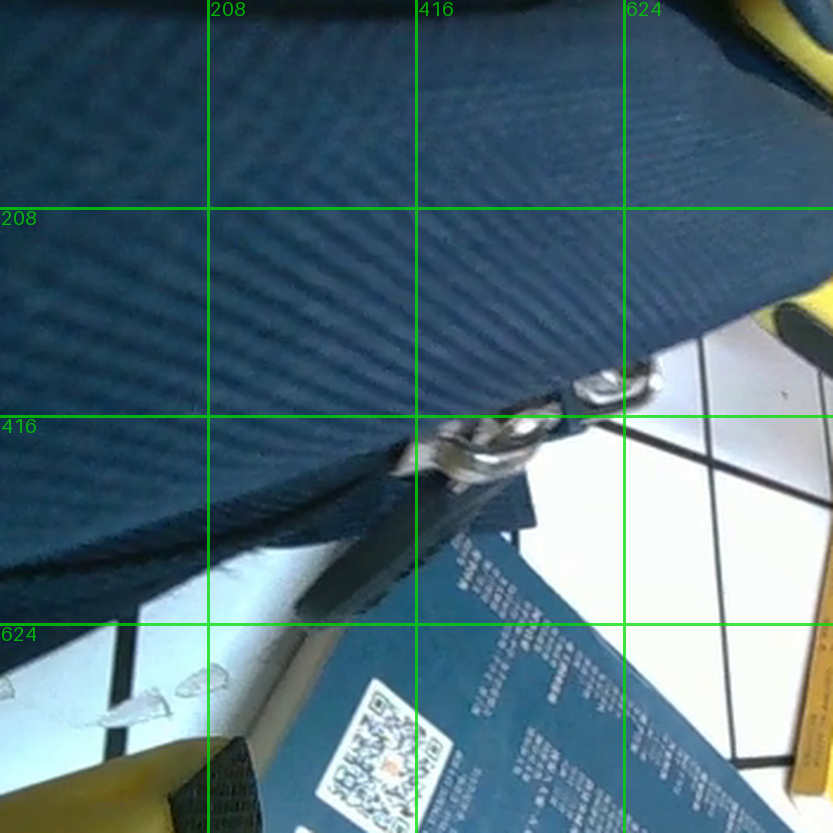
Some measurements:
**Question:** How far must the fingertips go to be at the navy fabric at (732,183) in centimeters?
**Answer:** ~6.0 centimetres.

